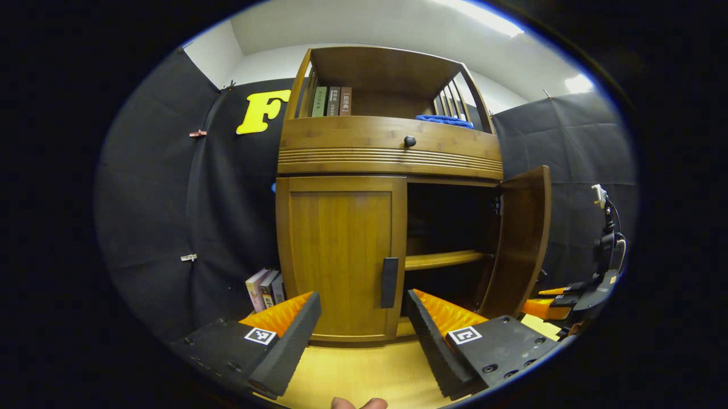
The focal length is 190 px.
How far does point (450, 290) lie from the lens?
1.917 feet

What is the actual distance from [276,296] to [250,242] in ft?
1.252

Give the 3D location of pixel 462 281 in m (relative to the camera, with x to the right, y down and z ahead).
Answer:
(0.346, 0.291, 0.515)

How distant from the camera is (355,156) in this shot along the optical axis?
36.2 centimetres

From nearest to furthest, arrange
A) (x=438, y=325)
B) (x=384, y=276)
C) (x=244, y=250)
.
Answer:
(x=438, y=325), (x=384, y=276), (x=244, y=250)

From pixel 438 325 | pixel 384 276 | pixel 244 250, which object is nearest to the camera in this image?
pixel 438 325

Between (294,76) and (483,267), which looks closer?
(483,267)

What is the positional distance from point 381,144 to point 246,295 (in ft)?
3.447

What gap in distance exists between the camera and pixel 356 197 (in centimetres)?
36.8

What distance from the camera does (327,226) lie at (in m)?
0.366

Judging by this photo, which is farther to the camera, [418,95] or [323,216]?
[418,95]

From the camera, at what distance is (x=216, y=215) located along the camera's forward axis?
2.236 ft

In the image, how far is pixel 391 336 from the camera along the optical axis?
15.73 inches

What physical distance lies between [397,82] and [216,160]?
0.978m

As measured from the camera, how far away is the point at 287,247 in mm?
354

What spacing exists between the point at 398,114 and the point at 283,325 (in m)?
0.935

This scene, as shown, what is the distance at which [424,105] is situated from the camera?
30.54 inches

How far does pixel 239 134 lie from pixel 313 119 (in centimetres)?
65.6

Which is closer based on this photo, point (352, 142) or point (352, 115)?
point (352, 142)

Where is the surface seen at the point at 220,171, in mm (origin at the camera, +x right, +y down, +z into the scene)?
(-701, -205, 680)

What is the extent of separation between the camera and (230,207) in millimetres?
708

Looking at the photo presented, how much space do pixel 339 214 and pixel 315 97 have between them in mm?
562

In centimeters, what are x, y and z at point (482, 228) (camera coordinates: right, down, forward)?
(34.4, 6.9, 44.3)
